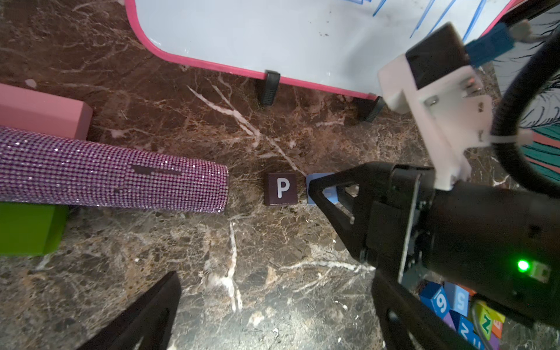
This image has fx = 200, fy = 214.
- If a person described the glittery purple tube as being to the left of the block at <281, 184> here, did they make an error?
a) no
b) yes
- a) no
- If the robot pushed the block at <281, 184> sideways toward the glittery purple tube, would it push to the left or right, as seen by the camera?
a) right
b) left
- b) left
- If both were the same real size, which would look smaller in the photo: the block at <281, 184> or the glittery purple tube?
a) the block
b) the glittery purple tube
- a) the block
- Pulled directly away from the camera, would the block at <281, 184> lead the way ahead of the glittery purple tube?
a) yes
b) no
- a) yes
